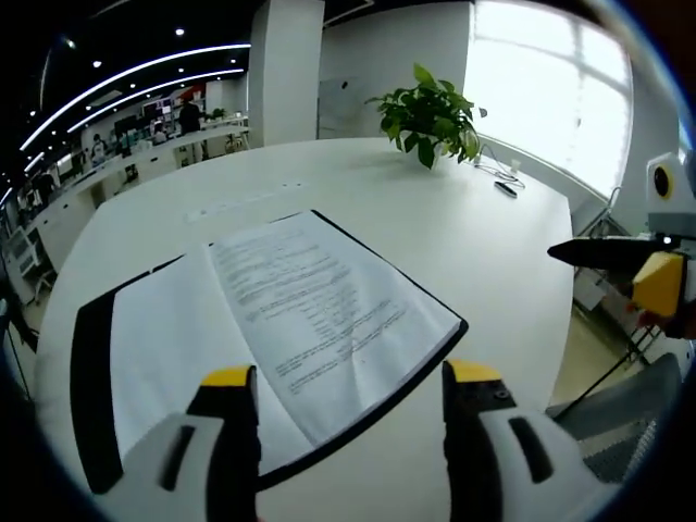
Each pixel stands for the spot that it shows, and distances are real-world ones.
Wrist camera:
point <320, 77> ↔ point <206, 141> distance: 2.567 m
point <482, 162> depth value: 1.120 m
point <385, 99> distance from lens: 0.618 m
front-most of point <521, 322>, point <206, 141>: point <521, 322>
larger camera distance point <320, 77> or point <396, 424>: point <320, 77>
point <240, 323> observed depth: 0.198 m
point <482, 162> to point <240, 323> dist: 1.444 m
